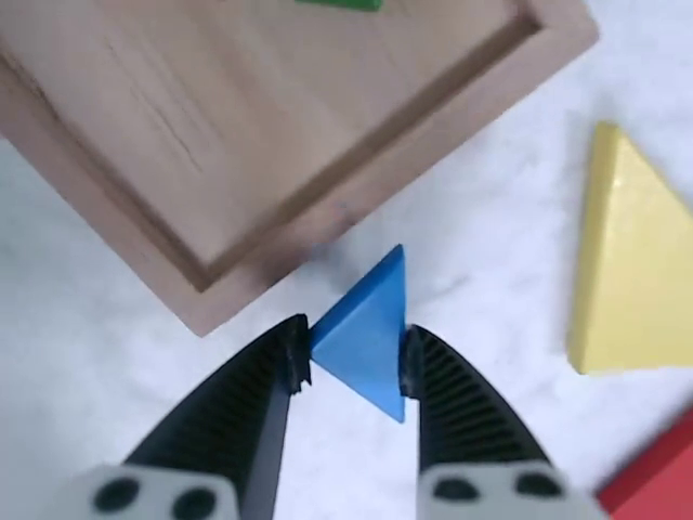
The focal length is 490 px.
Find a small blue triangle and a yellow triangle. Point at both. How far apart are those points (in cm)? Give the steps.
Small blue triangle: at (365, 324), depth ≈ 12.2 cm
Yellow triangle: at (633, 272), depth ≈ 14.9 cm
Difference across the image ≈ 8.3 cm
Depth difference = 14.9 - 12.2 = 2.7 cm
Distance = √(difference across the image² + depth difference²) = √(8.3² + 2.7²) = 8.7 cm
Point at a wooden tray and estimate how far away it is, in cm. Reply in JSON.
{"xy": [162, 254], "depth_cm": 14.4}
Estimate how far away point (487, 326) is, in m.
0.165
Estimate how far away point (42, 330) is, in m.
0.156
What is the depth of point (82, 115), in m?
0.131
